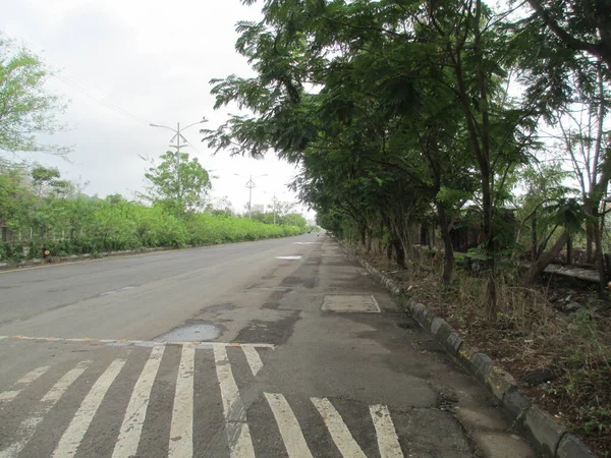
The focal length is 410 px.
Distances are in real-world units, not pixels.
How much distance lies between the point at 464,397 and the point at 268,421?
184 cm

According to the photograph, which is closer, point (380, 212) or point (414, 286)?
point (414, 286)

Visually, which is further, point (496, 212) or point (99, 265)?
point (99, 265)

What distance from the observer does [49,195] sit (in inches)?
703

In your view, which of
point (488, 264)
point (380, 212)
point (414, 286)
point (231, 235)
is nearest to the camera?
point (488, 264)

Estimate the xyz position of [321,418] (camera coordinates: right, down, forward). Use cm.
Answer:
(13, 151, 328)

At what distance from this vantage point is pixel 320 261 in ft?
67.4

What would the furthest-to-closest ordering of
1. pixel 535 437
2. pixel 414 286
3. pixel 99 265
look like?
pixel 99 265 > pixel 414 286 > pixel 535 437

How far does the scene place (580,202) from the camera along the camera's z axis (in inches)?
168

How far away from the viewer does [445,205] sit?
308 inches

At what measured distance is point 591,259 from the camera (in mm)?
6234

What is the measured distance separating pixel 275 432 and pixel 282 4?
3840 mm

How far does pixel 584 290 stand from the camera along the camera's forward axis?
6.16 m

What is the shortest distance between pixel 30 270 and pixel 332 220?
24098 millimetres

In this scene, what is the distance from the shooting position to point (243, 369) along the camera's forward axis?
4.36 metres

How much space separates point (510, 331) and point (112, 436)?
4329 mm

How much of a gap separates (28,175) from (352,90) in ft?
59.5

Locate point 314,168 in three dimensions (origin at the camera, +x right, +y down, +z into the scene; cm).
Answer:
(19, -131, 891)

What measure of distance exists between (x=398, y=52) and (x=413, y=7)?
45 centimetres

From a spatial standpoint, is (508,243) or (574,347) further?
(508,243)

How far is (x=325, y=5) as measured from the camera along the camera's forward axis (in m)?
4.20

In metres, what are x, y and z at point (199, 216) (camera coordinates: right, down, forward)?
(-9.49, -1.13, 36.69)

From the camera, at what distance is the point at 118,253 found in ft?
74.1
